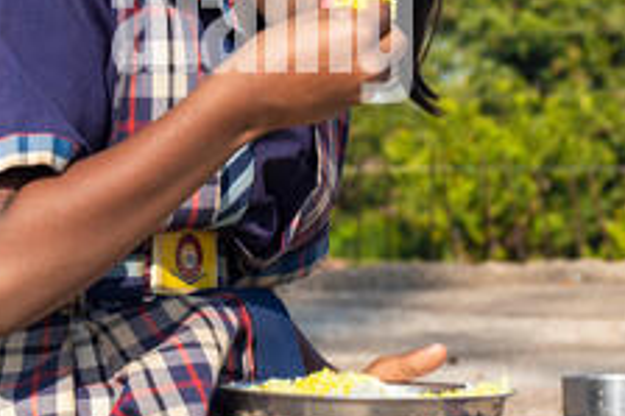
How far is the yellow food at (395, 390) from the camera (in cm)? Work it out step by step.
Endpoints: (251, 385), (512, 391)
Actual span ≈ 33.4 cm
Span in the image = √((512 − 251)² + (391 − 385)²) = 261 px
Focal length ≈ 1680 px
Depth = focal length × actual span / span in the image = 1680 × 33.4 / 261 = 215.0 cm
